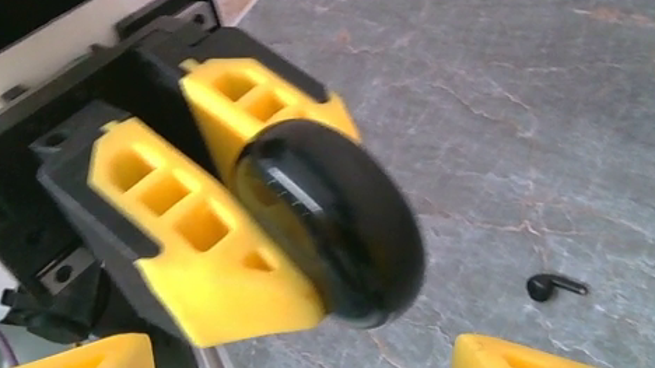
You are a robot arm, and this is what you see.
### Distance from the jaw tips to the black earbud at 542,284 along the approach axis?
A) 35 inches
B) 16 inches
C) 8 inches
C

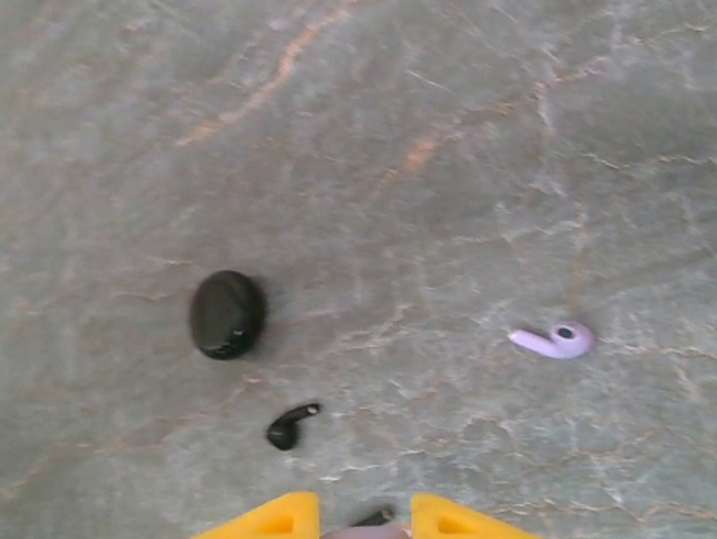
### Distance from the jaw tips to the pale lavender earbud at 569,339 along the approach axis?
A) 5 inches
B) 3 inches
A

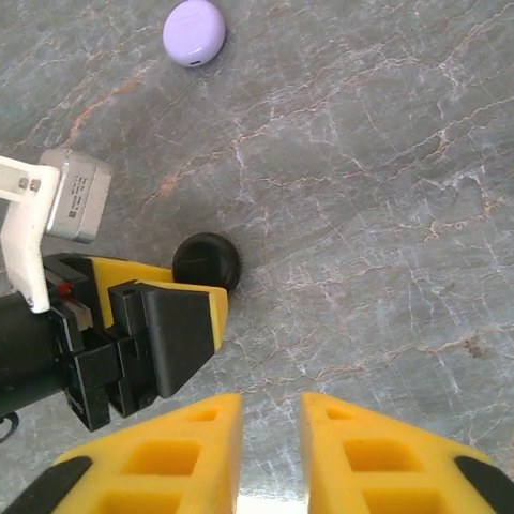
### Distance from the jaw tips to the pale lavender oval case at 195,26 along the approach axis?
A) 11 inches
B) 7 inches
A

